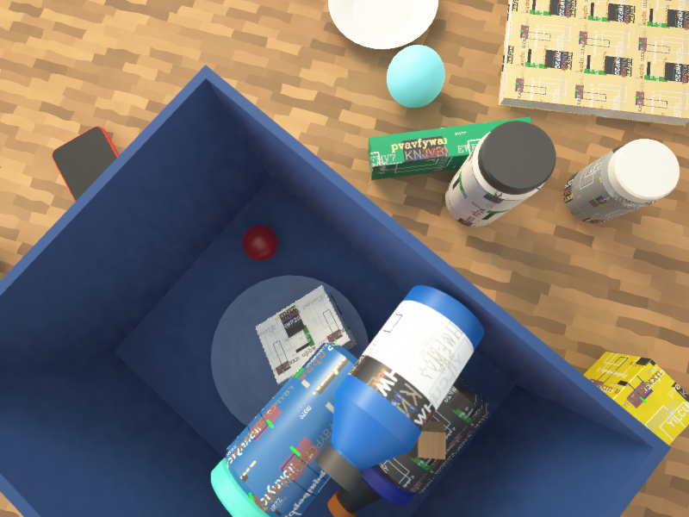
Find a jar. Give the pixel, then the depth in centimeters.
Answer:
[285, 443], 28.5 centimeters

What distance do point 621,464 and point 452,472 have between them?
8.49 inches

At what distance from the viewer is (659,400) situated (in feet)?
1.268

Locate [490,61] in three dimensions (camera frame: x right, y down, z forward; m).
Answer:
(0.190, -0.256, 0.517)

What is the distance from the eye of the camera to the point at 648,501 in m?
0.442

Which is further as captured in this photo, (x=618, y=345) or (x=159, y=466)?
(x=618, y=345)

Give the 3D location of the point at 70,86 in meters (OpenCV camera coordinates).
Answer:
(-0.368, -0.230, 0.533)

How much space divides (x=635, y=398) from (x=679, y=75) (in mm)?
394

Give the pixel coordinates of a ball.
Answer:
(260, 242)

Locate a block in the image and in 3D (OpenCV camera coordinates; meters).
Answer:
(432, 441), at (0.067, 0.139, 0.303)

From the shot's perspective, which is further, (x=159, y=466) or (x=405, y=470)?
(x=159, y=466)

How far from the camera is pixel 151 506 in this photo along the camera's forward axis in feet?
1.063

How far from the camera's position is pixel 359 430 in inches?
9.62

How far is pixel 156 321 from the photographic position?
484 millimetres

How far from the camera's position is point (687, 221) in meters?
0.481

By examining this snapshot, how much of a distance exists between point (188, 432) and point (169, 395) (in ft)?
0.170

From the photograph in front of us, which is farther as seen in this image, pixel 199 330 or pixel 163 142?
pixel 199 330

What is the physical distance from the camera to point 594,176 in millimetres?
421

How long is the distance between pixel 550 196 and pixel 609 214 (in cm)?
7.1

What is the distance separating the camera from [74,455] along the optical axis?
1.021 feet
